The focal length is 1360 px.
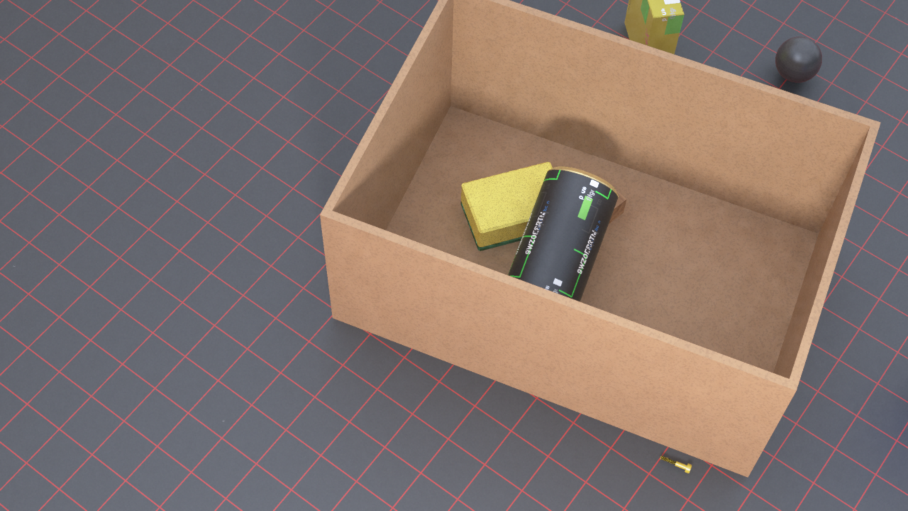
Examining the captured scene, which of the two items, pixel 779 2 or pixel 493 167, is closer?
pixel 493 167

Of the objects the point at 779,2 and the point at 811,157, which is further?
the point at 779,2

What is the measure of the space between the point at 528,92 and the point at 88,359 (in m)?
0.46

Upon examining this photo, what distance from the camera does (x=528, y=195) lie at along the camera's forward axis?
4.013 ft

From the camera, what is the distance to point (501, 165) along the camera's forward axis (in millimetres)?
1281

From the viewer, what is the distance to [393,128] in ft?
3.75

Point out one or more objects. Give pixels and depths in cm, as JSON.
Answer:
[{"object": "can", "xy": [565, 231], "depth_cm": 114.6}, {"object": "box", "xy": [655, 23], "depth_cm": 127.3}]

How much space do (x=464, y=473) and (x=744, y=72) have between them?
50.7 cm

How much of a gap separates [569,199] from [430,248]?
168 millimetres

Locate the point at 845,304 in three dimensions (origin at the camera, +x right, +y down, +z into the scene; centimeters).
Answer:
(34.9, 4.4, 121.5)

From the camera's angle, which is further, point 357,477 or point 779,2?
point 779,2

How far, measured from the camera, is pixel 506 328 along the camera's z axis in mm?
1084

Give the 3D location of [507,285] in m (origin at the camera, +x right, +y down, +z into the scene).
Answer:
(0.040, 0.023, 1.026)

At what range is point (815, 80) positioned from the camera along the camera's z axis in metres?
1.34

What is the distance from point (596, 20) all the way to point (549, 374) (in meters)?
0.43

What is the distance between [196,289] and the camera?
121.0 centimetres

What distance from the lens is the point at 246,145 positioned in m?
1.29

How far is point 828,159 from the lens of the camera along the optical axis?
115.9 centimetres
